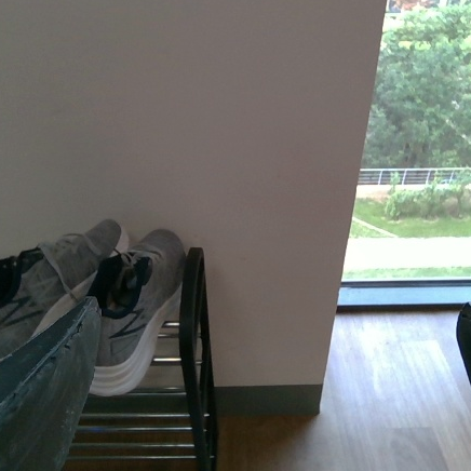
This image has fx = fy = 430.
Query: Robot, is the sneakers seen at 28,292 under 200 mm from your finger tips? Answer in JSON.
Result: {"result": false}
